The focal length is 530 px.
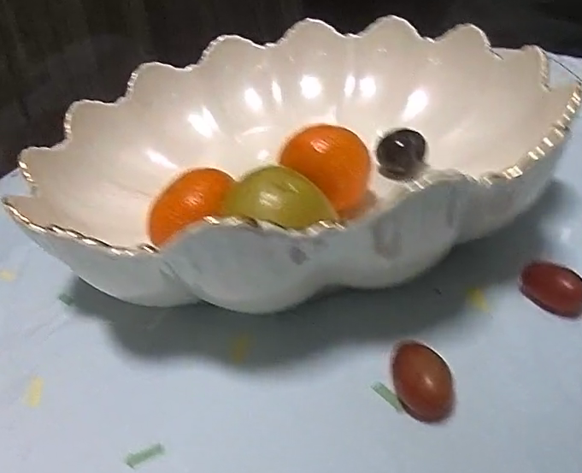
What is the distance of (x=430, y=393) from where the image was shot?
6.12 inches

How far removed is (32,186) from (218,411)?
157 mm

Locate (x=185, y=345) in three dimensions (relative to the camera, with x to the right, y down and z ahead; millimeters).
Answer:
(-44, 44, 213)

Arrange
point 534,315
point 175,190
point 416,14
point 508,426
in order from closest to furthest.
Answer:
point 508,426
point 534,315
point 175,190
point 416,14

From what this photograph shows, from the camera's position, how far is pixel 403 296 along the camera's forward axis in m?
0.213

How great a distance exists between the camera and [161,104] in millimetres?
351

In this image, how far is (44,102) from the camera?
21.57 inches

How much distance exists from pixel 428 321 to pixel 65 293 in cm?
18.7

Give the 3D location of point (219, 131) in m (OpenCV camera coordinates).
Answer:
(-0.051, -0.074, 0.358)

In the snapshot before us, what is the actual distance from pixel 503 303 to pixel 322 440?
0.310 feet

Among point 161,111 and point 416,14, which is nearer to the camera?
point 161,111

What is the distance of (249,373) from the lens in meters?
0.193

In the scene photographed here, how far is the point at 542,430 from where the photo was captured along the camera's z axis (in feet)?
0.478

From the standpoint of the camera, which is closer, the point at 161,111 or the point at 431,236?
the point at 431,236

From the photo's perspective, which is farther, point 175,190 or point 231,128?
point 231,128

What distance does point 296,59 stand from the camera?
37.4 centimetres

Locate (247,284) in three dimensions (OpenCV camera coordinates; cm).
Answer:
(-1.4, 1.5, 16.9)

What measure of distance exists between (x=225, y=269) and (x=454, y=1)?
1.740ft

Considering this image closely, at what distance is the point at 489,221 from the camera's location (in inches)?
7.38

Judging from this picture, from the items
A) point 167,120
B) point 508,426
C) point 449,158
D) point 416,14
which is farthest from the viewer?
point 416,14

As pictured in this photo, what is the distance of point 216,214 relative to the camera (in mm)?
227

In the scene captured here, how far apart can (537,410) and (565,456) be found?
0.020m

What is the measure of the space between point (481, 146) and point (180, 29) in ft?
1.632
